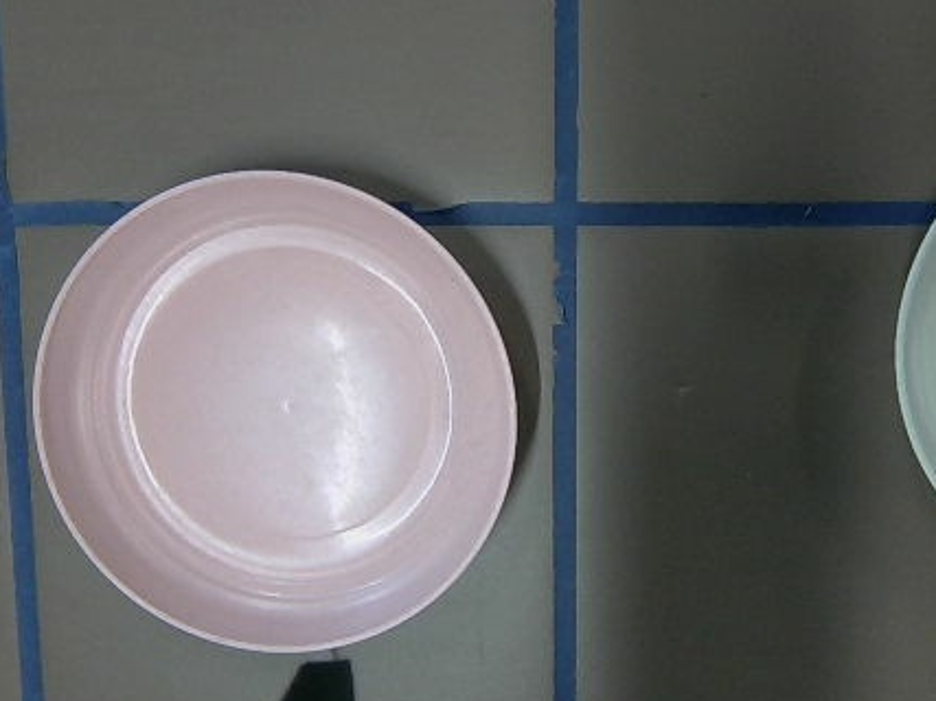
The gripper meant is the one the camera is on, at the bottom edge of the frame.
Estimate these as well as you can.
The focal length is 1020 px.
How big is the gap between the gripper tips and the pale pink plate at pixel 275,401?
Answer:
319 mm.
